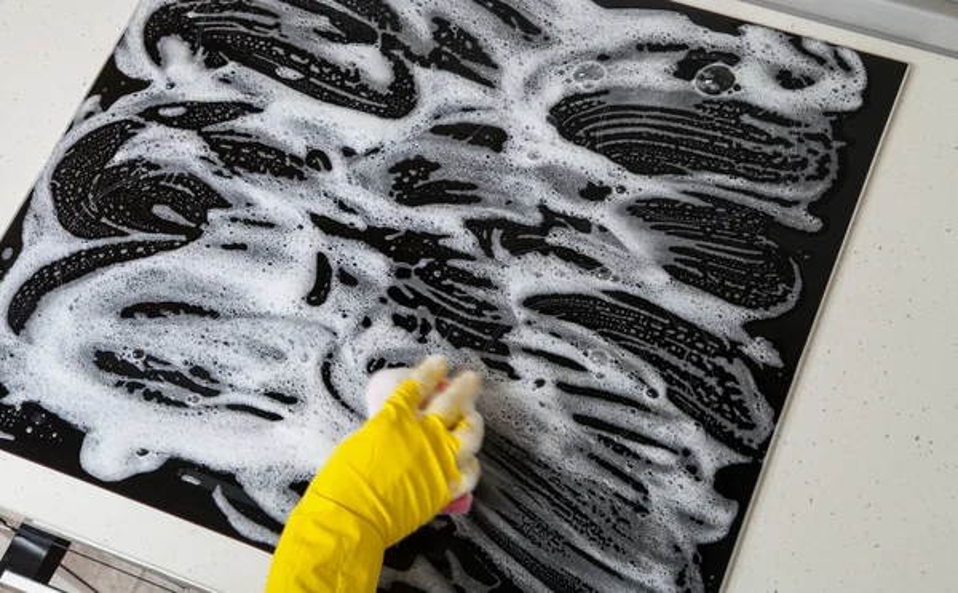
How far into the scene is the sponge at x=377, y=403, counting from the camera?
1.002 metres

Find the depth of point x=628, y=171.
1.056 metres

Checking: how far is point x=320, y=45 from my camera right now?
1.097 metres

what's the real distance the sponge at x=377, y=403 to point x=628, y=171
0.245 metres

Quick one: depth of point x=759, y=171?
1.050 metres

